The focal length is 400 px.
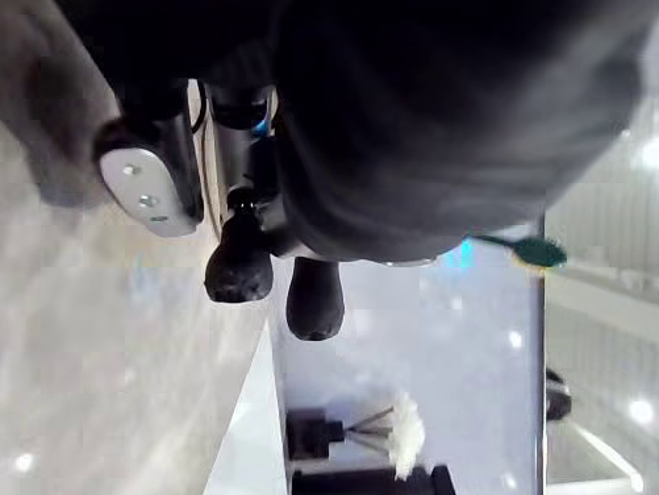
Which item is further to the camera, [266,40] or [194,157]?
[194,157]

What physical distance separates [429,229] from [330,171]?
2.1 centimetres

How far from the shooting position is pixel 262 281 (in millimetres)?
99

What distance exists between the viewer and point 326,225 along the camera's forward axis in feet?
0.256

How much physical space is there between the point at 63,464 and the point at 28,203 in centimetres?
4.9

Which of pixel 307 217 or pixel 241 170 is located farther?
pixel 241 170

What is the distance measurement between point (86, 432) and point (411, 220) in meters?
0.078

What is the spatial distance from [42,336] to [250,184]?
6.2 cm

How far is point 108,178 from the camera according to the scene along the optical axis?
8.1cm

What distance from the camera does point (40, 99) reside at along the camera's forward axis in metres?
0.069

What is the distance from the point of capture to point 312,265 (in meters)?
0.112

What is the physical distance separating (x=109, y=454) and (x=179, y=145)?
0.238ft

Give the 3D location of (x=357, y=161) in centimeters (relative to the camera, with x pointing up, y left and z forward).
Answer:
(1.3, -0.4, 6.4)

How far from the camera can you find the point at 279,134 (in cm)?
7.5

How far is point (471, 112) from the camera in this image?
0.053 metres

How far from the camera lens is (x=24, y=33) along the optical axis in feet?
0.213

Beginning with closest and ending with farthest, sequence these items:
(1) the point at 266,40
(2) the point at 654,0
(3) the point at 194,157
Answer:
(2) the point at 654,0
(1) the point at 266,40
(3) the point at 194,157

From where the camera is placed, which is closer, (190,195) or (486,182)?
(486,182)

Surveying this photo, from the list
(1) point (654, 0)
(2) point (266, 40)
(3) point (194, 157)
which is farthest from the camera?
(3) point (194, 157)

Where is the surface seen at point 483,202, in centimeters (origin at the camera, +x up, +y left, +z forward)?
(0.7, -2.5, 6.7)

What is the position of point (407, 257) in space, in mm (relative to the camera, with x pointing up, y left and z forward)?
(-2, -15, 81)

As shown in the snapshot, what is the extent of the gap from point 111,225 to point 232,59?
0.047 m

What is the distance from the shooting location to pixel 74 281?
77 mm
